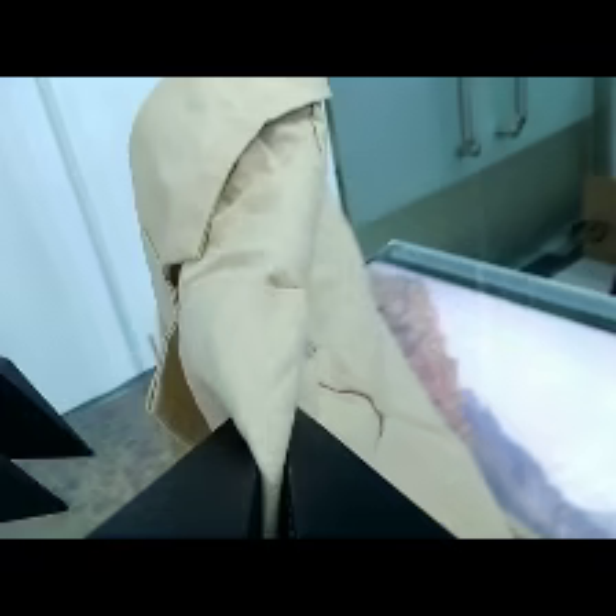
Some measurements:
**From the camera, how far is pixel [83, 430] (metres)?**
Looks like 1.087 m.

